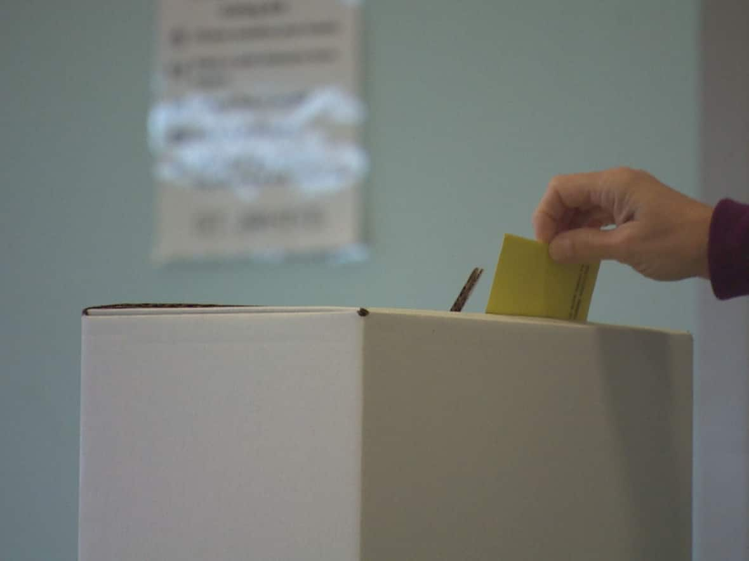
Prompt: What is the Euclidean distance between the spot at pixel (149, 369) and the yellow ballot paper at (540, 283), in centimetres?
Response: 30.8 centimetres

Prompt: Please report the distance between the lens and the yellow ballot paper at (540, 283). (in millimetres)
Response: 896 millimetres

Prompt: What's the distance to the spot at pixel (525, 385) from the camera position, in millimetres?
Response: 810 millimetres

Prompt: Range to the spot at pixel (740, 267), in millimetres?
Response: 878 millimetres

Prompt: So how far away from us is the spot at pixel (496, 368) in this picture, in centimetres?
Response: 79.0 centimetres

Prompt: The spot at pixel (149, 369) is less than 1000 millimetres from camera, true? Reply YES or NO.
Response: YES

